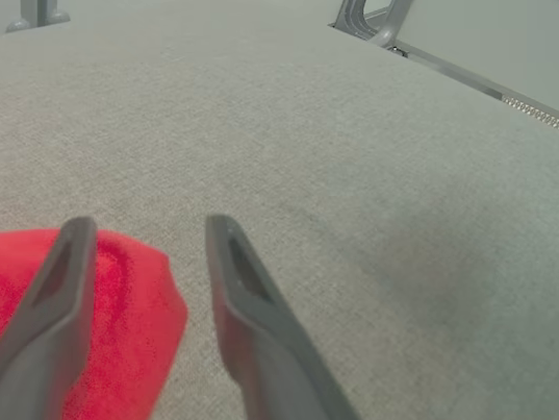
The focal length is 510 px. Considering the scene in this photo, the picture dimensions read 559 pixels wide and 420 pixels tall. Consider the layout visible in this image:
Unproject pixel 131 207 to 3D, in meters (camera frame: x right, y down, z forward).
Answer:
(-0.069, 0.000, 0.236)

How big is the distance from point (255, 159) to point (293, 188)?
0.093 ft

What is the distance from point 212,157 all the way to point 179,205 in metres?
0.053

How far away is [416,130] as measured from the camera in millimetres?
416

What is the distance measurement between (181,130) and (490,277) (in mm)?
186

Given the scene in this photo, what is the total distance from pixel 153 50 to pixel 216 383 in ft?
0.934

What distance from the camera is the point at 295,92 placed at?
1.327 ft

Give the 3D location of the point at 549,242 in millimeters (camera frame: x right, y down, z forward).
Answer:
(159, 18, 357)

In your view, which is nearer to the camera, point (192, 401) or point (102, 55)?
point (192, 401)

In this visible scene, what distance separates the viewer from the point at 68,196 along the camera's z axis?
225mm

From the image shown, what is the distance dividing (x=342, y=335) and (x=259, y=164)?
0.371ft

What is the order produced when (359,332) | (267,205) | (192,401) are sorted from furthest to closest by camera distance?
1. (267,205)
2. (359,332)
3. (192,401)

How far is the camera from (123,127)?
287 millimetres

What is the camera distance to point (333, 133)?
0.373 meters

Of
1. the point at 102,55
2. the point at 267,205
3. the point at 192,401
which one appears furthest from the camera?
the point at 102,55

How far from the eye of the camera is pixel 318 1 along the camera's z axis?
127.7 cm

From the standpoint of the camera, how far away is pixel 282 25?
54.0cm

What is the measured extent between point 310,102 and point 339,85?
2.13 inches

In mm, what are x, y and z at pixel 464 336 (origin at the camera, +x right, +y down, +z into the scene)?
(82, 57, 268)

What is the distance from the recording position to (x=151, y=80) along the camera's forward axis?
1.142 feet

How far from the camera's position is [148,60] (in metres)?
0.374

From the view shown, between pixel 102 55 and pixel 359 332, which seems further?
pixel 102 55
